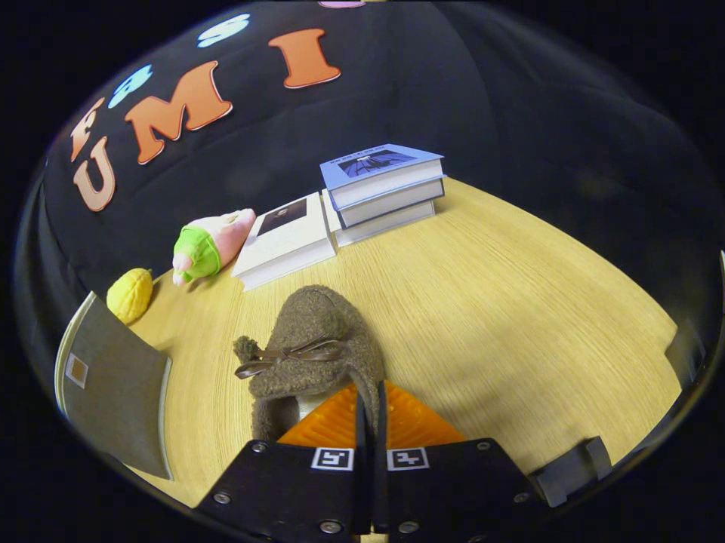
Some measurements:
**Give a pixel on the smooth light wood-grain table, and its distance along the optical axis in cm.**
(526, 302), 19.6 cm

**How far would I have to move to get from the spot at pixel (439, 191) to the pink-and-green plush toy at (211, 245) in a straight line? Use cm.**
40.8 cm

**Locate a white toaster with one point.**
Can't see any white toaster

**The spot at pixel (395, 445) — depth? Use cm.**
7.4 cm

